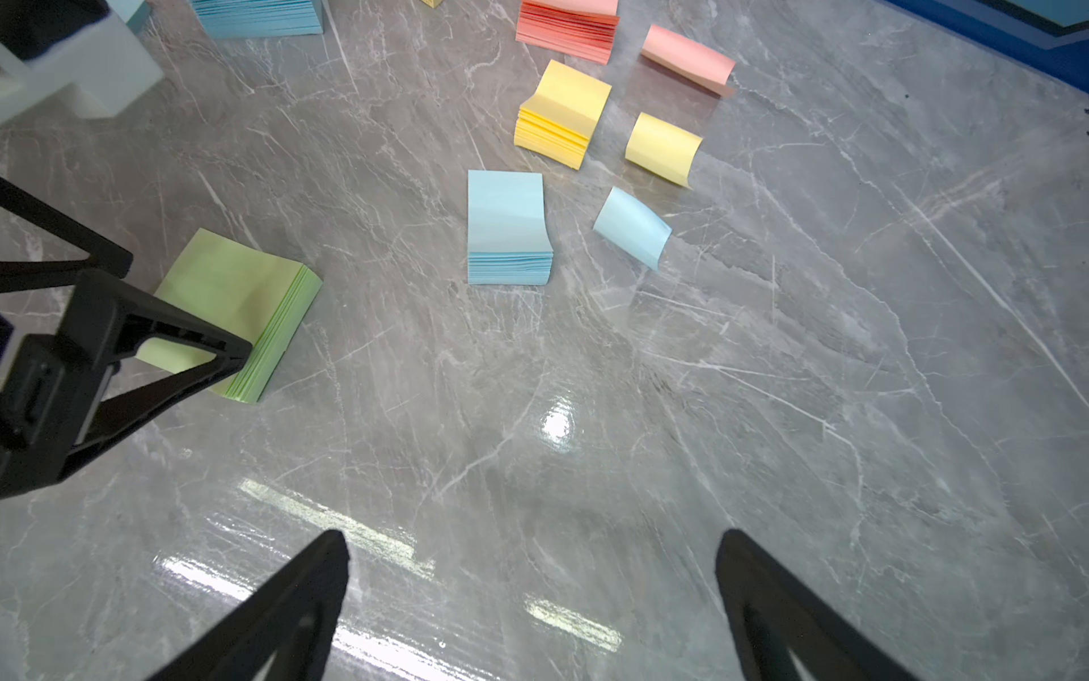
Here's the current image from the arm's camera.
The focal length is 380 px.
Suppose something hits the green page at x=224, y=282 on the side next to the pink page at x=678, y=53. Does the green page at x=224, y=282 move right or left in the image?
(A) right (B) left
B
Which of the image's two halves, right or left, should you print if you want the green page at x=224, y=282 out of the print?
(A) left (B) right
B
